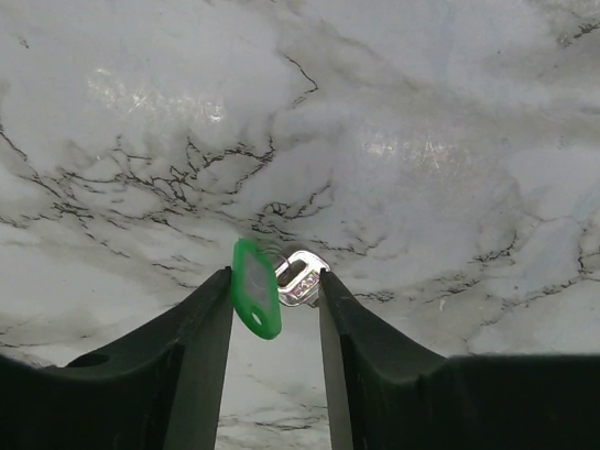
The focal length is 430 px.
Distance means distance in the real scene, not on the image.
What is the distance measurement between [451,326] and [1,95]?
200 millimetres

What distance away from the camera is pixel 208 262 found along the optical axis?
17.9 centimetres

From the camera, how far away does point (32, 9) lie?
5.07 inches

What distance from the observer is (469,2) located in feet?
0.420

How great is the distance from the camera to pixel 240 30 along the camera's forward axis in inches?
5.20

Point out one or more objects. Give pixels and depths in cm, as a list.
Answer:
- silvery key (302, 280): 18.1 cm

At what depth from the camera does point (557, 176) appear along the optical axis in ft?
0.516

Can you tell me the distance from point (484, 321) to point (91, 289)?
0.577 ft

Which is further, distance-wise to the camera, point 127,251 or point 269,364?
point 269,364

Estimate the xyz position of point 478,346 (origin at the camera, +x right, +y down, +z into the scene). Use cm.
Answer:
(8.4, 5.7, 20.4)

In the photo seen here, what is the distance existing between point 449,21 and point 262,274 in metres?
0.103

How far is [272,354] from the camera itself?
0.680 ft

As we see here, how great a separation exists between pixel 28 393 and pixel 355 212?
0.135m

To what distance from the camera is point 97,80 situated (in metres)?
0.140

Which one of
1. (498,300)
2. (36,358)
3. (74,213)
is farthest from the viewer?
(36,358)

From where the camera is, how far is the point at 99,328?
0.654 feet

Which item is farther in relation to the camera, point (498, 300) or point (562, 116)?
point (498, 300)

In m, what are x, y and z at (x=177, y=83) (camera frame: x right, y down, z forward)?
(-0.040, -0.046, 0.140)
